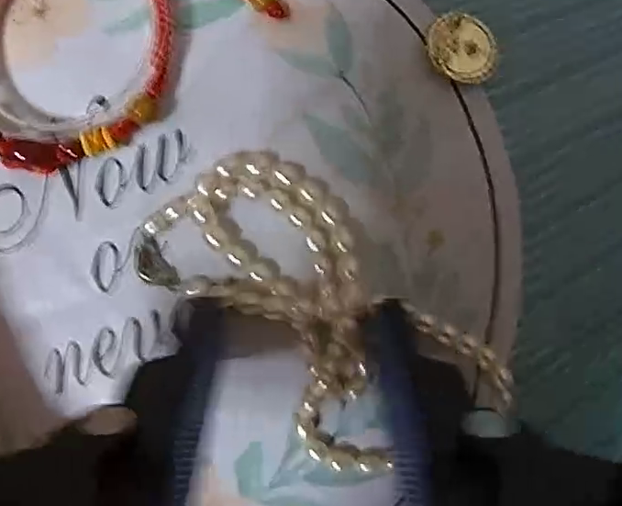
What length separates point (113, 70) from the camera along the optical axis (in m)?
0.131

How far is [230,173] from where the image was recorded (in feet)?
0.436

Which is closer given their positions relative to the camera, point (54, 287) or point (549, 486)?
point (549, 486)

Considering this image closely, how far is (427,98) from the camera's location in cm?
13.8

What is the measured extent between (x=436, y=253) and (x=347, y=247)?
0.022m

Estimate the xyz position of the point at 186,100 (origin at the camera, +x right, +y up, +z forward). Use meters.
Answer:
(-0.030, 0.037, 0.132)

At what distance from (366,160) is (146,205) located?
0.054 m

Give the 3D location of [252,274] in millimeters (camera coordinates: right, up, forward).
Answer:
(-14, -5, 133)

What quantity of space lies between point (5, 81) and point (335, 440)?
4.90 inches

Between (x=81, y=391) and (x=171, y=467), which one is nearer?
(x=171, y=467)

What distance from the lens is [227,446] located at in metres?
0.131

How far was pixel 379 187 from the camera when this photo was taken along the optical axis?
5.37 inches

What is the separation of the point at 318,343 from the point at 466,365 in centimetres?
3.8

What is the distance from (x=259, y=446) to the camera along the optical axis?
0.132 metres

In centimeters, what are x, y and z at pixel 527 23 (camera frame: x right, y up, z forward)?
(6.2, 6.3, 14.2)

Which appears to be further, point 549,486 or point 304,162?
point 304,162

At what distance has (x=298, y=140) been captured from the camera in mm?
135

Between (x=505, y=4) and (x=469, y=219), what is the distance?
63 millimetres

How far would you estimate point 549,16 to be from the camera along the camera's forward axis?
143 millimetres

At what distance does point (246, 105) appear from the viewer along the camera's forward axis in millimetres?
134

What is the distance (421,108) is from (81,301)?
9.7 cm
